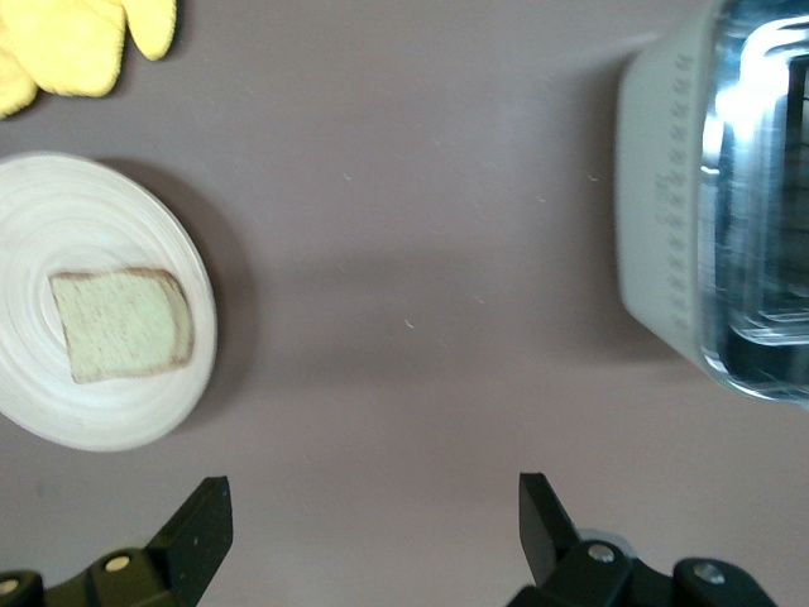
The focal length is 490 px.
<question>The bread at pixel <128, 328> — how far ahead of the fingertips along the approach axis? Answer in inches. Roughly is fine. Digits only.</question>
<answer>13</answer>
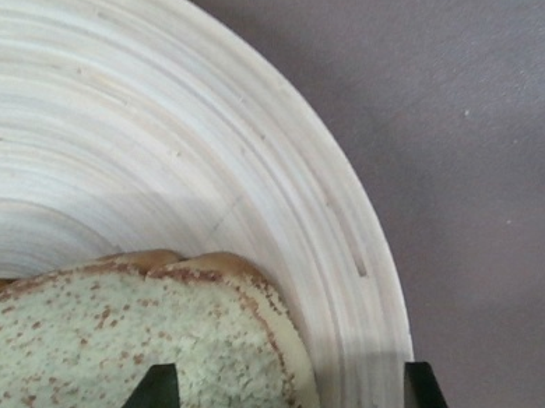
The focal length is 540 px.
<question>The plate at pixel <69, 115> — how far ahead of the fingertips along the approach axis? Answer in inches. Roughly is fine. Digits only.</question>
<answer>1</answer>
